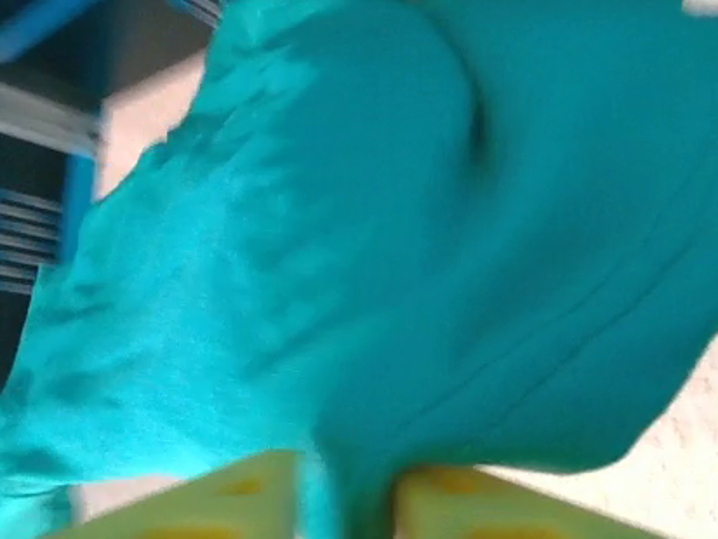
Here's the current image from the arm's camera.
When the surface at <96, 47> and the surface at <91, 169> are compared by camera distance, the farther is the surface at <91, 169>.
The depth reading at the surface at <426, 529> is 0.070 m.
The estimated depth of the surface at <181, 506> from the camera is 0.074 m.
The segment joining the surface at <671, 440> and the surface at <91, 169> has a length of 0.764 m.
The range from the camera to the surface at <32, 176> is 0.827 m.
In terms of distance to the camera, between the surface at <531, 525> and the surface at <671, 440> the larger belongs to the surface at <671, 440>.
